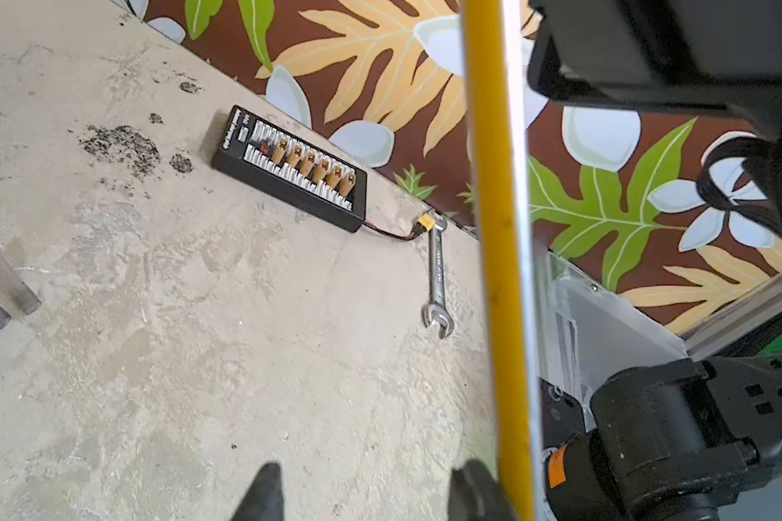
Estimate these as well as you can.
Left or right of the claw is the wrench?
Answer:
right
In the direction the fingers point, how far is the wrench ahead of the jaws?
Answer:
about 12.6 inches
